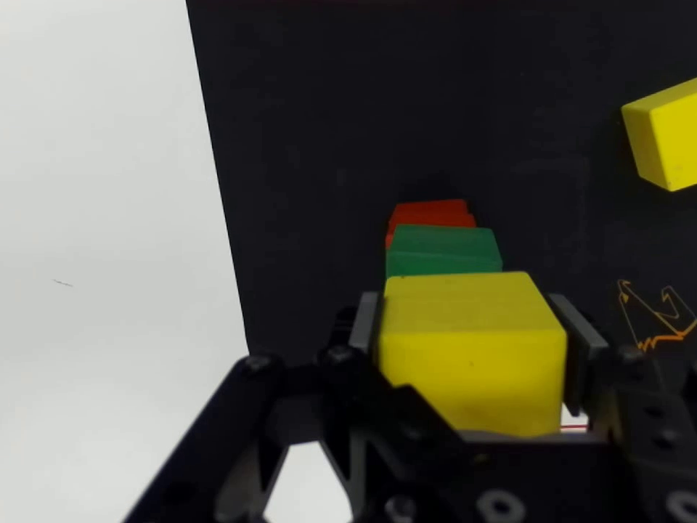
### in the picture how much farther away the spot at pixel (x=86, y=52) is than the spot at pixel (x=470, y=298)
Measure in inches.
I'd say 9.4 inches.

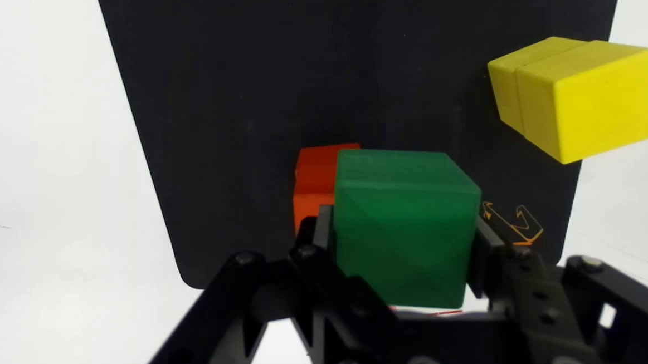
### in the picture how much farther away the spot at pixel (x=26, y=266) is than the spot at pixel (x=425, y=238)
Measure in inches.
I'd say 10.4 inches.

